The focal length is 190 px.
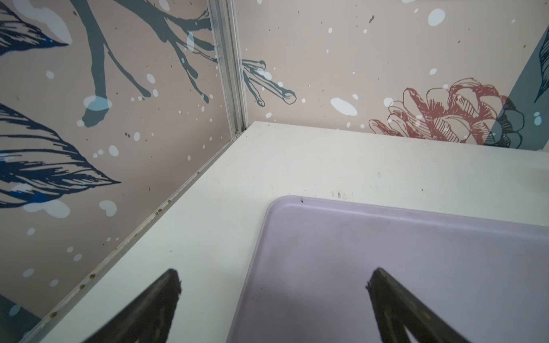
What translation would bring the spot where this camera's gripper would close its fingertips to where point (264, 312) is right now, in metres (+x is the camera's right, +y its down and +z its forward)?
(-0.007, 0.073, 0.081)

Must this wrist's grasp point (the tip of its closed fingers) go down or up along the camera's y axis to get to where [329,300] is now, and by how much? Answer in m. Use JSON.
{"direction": "down", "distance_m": 0.066}

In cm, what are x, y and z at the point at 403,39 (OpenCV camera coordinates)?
(24.1, -22.1, 36.0)

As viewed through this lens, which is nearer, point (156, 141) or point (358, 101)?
point (156, 141)

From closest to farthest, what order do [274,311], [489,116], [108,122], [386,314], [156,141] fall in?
[386,314]
[274,311]
[108,122]
[156,141]
[489,116]

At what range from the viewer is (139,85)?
29.3cm

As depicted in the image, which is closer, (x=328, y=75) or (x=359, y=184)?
(x=359, y=184)

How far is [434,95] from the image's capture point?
15.10 inches

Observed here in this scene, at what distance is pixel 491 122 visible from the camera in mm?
373

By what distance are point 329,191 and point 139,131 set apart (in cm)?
31.0

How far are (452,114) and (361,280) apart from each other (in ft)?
1.29

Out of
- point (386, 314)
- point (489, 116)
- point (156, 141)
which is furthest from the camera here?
point (489, 116)

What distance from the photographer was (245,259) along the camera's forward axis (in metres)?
0.22

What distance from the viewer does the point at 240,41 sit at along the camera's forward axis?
45.3 centimetres

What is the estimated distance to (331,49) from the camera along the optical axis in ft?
1.32

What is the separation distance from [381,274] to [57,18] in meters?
0.36

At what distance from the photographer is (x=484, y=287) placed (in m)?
0.18

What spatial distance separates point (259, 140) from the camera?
1.440 ft

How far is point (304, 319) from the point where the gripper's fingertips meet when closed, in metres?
0.11

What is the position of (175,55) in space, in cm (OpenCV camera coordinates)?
(-17.5, -18.4, 34.3)

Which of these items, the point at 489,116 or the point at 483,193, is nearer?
the point at 483,193

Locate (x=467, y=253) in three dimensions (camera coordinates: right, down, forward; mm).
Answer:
(211, 88, 210)

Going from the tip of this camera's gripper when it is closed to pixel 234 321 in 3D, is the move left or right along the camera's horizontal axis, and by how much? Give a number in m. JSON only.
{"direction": "left", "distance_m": 0.033}

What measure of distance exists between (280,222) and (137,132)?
25.5 centimetres

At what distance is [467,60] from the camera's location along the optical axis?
0.34m

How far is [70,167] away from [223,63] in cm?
34.1

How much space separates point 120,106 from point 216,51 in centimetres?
25.2
